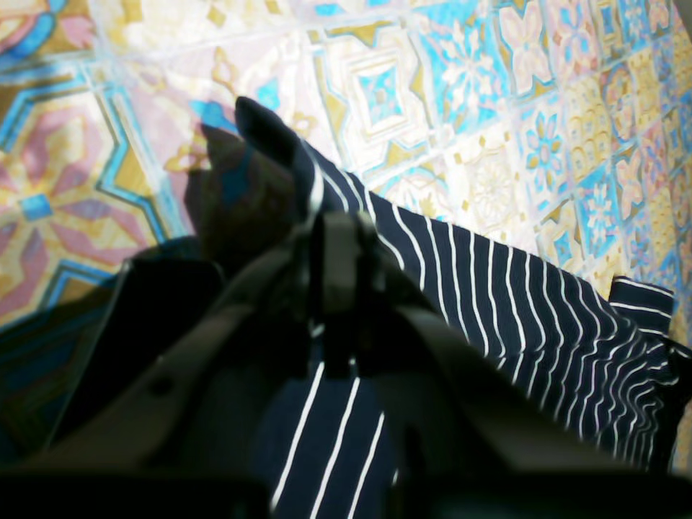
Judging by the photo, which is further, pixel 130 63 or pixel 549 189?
pixel 549 189

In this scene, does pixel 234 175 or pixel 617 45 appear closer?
pixel 234 175

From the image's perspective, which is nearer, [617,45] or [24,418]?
[24,418]

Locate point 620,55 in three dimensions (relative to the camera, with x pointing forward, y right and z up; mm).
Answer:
(457, 315, 234)

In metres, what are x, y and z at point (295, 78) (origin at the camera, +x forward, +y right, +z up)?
(0.197, -0.026, 0.091)

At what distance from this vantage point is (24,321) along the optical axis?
130 millimetres

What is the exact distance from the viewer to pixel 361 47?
223 millimetres

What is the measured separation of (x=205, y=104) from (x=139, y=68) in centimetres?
2.8

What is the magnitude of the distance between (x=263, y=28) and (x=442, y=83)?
13.2 cm

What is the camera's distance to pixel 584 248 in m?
0.401

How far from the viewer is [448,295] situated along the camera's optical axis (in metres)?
0.246

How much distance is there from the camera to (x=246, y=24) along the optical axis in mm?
180

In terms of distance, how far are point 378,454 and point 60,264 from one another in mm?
163

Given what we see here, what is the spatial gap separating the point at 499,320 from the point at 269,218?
0.602 ft

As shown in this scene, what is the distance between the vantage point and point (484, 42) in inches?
11.61

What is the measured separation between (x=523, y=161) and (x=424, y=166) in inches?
4.85

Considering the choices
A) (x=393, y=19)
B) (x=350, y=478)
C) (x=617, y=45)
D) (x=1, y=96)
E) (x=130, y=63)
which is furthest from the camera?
(x=617, y=45)

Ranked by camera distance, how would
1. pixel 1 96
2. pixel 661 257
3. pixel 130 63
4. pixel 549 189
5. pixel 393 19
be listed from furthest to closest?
1. pixel 661 257
2. pixel 549 189
3. pixel 393 19
4. pixel 130 63
5. pixel 1 96

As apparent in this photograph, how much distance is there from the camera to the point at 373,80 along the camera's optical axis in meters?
0.229

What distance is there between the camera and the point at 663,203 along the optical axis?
553 mm

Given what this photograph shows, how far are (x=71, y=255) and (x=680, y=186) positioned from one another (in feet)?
2.520

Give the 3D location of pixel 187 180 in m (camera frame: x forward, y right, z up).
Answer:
(0.164, -0.067, 0.033)

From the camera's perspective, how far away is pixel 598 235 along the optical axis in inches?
16.55
